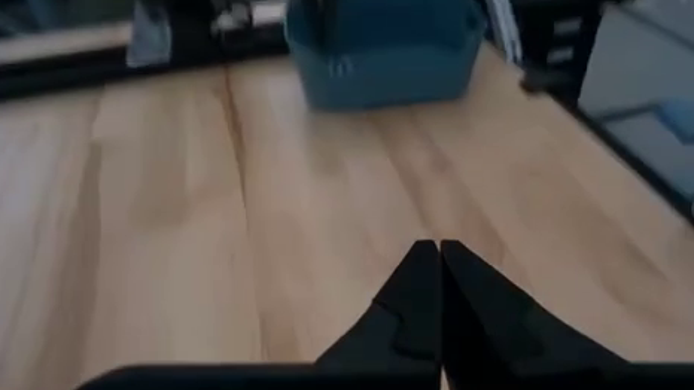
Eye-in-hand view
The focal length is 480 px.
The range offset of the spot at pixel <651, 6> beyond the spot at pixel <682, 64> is 53.1 centimetres.
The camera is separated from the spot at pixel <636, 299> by 31.3 centimetres.
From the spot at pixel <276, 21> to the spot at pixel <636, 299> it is 53.7 centimetres.
